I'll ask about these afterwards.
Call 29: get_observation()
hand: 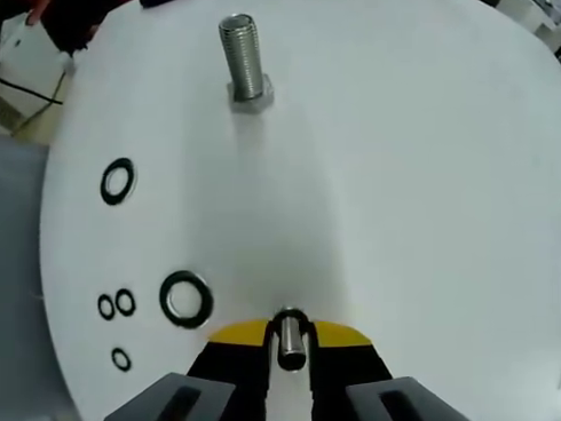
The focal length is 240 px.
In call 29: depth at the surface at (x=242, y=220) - 0.140 metres
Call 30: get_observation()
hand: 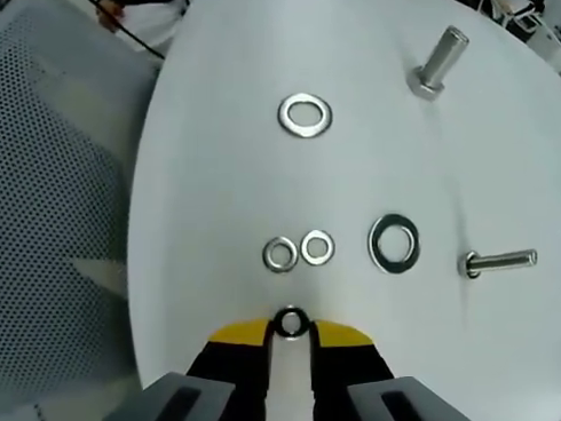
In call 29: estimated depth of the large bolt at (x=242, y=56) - 0.113 metres
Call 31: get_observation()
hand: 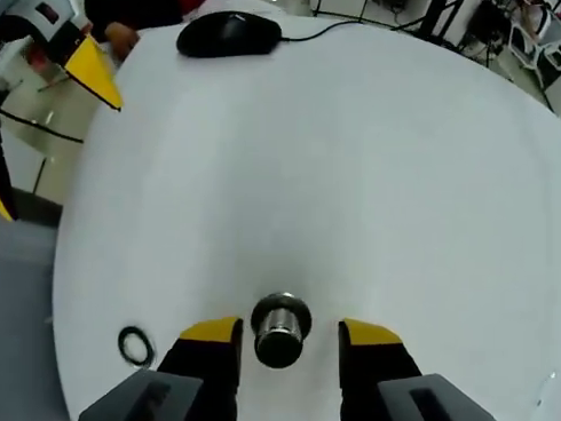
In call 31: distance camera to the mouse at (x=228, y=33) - 0.190 metres
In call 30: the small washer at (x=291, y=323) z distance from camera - 0.121 metres
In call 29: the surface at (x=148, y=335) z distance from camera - 0.124 metres
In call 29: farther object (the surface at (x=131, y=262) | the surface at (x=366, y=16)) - The surface at (x=366, y=16)
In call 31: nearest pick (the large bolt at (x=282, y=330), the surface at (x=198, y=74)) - The large bolt at (x=282, y=330)
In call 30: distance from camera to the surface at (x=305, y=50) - 0.170 metres
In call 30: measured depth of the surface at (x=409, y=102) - 0.159 metres
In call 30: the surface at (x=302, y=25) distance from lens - 0.181 metres
